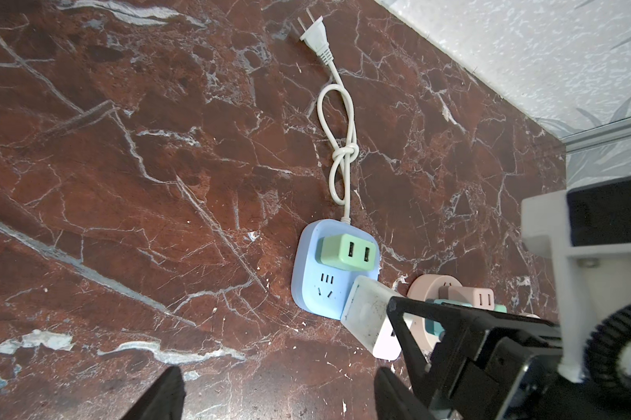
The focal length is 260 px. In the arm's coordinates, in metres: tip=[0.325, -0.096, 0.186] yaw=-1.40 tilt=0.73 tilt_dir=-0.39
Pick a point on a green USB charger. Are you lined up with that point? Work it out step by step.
Green USB charger: pixel (348, 252)
Where the gripper would land if lowered straight down: (200, 314)
Error right in the picture ≈ 0.117 m
Error up in the picture ≈ 0.053 m
Picture right, in the arm's axes = (cos(yaw), sin(yaw)) = (cos(-1.40), sin(-1.40)) = (0.170, -0.985)
Picture up, in the arm's axes = (-sin(yaw), cos(yaw)) = (0.985, 0.170)
Move = error right * picture right + error up * picture up = 0.117 * (0.170, -0.985) + 0.053 * (0.985, 0.170) = (0.072, -0.106) m
New position = tip + move = (0.325, -0.096) + (0.072, -0.106) = (0.397, -0.202) m
Distance to move = sqrt(0.072^2 + (-0.106)^2) = 0.128 m
Lined up (within 0.02 m)? 0.128 >= 0.02, so no
